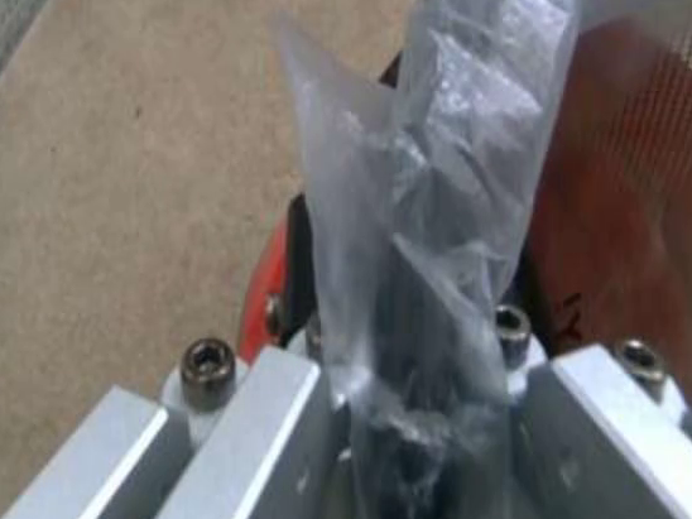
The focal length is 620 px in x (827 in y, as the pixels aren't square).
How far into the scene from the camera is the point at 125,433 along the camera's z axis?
80 millimetres

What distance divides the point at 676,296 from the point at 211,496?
0.203 m

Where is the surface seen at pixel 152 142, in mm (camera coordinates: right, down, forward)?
(-176, -80, 549)

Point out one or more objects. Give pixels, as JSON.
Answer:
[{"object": "crinkled clear bag", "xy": [460, 107]}]

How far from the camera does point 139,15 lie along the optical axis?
24.60 inches

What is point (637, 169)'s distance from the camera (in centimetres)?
21.9

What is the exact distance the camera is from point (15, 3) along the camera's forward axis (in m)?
0.638

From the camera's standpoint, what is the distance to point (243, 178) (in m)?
0.530

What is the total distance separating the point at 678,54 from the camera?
0.640ft

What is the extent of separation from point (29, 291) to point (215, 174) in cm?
16.4

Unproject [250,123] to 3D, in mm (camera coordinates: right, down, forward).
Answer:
(-87, -94, 557)

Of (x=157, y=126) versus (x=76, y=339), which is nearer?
(x=76, y=339)

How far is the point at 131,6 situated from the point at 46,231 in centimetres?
22.2

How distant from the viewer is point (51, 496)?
72 mm

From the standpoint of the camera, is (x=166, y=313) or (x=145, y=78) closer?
(x=166, y=313)

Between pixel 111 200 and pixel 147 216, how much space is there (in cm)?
3.6

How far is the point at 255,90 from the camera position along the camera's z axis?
0.575m
